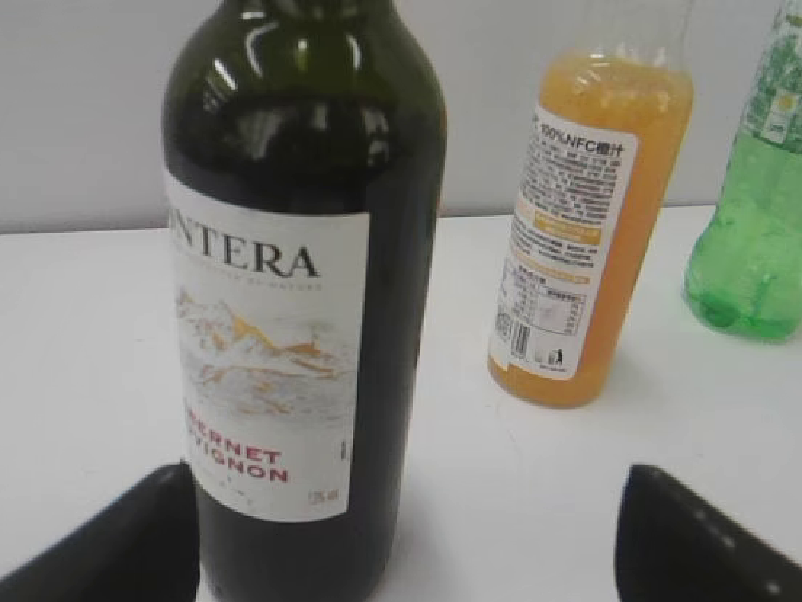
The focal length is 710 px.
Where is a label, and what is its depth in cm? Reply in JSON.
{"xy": [578, 170], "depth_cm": 26.8}
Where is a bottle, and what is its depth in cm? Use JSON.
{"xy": [616, 95], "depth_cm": 25.2}
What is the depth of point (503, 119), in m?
0.46
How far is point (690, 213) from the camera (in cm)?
55.1
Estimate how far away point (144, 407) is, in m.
0.29
